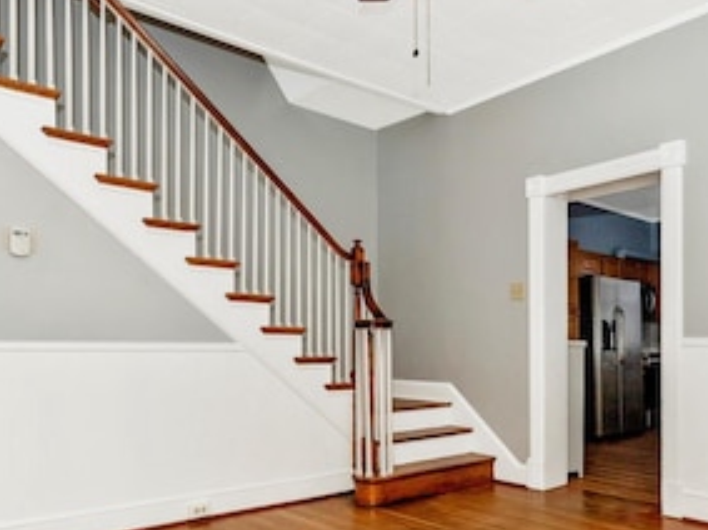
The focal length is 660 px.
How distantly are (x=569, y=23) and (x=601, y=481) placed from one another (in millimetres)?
3225

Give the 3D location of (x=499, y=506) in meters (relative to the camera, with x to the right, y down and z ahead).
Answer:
(0.96, 1.59, 4.08)

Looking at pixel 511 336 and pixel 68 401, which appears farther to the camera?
pixel 511 336

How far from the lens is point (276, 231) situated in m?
4.99

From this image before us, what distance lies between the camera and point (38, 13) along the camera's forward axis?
4667 mm

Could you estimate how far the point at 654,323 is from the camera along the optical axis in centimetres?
792

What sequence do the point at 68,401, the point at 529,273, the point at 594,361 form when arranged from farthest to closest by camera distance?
the point at 594,361 → the point at 529,273 → the point at 68,401

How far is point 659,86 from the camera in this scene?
4008 mm

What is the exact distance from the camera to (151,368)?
13.1ft

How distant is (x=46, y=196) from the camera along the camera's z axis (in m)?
3.81

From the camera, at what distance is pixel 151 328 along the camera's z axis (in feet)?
13.1

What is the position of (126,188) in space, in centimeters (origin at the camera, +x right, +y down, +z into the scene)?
(-127, -40, 401)

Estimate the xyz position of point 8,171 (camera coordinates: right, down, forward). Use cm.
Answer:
(-176, -45, 373)

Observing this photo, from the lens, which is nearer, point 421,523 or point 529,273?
point 421,523

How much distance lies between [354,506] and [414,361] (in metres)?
1.79

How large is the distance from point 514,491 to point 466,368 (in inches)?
42.7

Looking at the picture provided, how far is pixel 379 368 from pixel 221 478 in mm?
1227

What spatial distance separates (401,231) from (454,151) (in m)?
0.92

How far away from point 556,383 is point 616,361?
2577 mm

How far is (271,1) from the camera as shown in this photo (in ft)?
13.4

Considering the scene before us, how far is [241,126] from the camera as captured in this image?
5.75 metres

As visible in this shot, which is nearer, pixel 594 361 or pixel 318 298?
pixel 318 298

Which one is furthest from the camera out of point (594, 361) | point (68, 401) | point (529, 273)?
point (594, 361)
